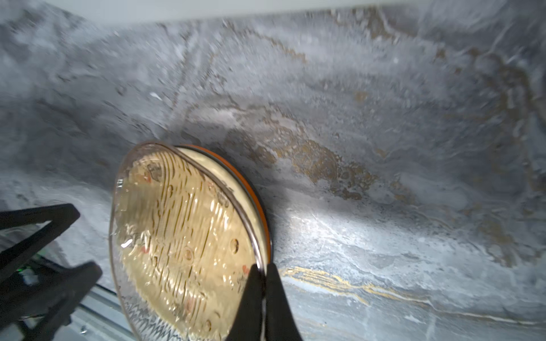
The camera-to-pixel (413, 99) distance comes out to 4.8 inches.
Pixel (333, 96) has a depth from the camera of 5.4 inches.
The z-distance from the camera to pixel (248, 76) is 6.2 inches.
